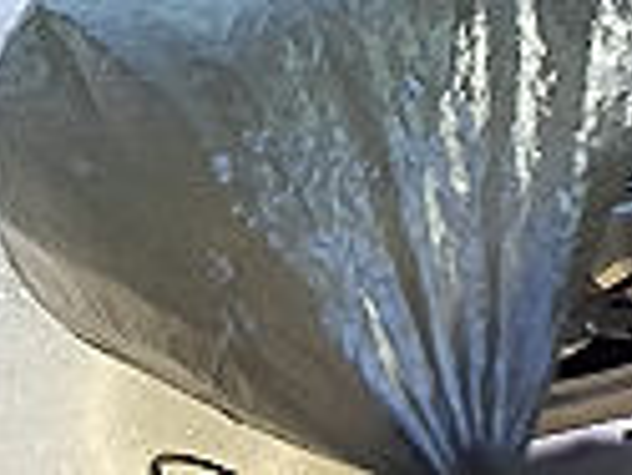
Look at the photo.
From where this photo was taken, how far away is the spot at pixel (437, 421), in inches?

4.6 inches.

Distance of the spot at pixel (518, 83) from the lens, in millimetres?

128 millimetres, roughly.

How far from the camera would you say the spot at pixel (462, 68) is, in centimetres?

Somewhere near 12.9 centimetres.

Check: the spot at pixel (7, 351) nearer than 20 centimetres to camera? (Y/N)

N.

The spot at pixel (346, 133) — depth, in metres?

Roughly 0.131 metres from the viewpoint.

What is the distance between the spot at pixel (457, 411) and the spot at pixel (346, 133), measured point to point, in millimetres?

Looks like 80 millimetres.

